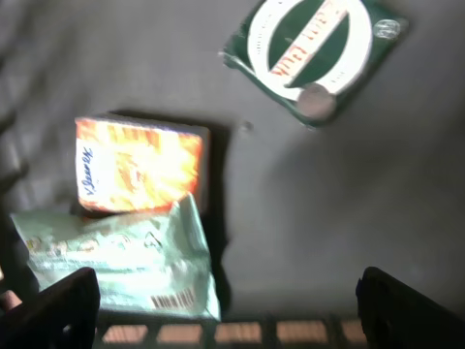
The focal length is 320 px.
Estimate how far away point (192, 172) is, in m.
0.171
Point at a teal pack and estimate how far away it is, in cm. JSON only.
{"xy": [143, 248], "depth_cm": 16.9}
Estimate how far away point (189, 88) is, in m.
0.187
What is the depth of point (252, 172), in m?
0.189
